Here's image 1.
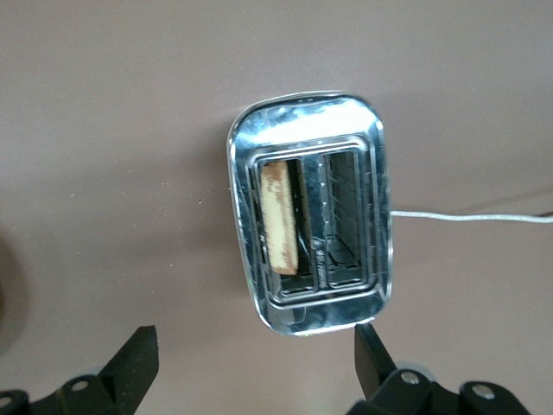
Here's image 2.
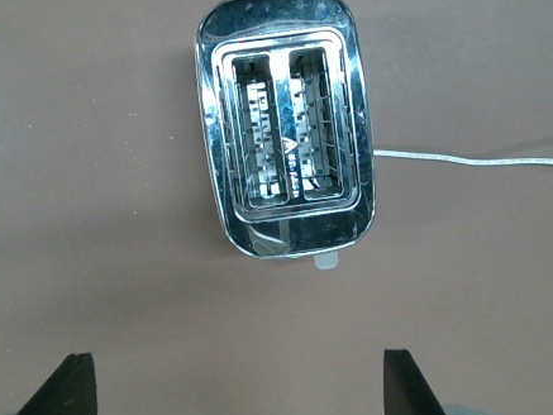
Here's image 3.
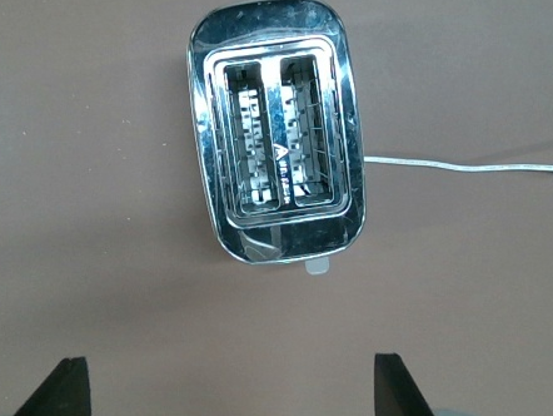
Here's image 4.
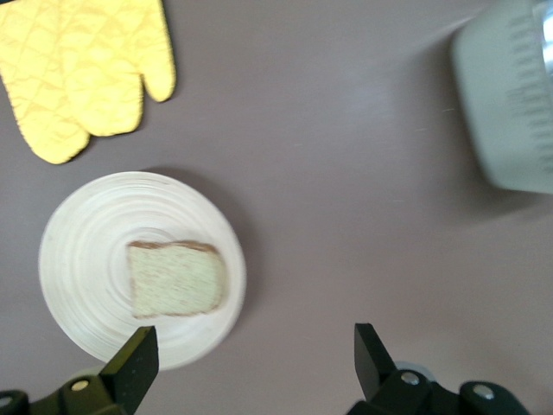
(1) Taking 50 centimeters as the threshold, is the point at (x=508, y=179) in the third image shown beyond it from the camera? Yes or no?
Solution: yes
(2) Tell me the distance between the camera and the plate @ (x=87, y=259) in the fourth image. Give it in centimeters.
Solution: Somewhere near 51 centimeters.
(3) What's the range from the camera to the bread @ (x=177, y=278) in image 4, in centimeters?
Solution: Maybe 49 centimeters.
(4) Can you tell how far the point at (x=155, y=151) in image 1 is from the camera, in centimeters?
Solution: 47 centimeters from the camera.
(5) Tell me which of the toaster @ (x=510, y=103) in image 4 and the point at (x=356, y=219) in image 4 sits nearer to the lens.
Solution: The nearer one is the toaster @ (x=510, y=103) in image 4.
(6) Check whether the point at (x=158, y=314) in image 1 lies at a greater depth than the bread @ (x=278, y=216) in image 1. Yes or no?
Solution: yes
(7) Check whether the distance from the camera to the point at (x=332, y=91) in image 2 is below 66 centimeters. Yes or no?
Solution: yes
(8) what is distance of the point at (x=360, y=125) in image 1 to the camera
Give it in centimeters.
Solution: Its depth is about 30 centimeters.
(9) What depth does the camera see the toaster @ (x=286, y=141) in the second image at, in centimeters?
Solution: Somewhere near 45 centimeters.
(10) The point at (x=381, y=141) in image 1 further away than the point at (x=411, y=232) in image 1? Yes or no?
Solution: no
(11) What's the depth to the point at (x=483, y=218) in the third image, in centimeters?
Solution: Roughly 66 centimeters from the viewpoint.
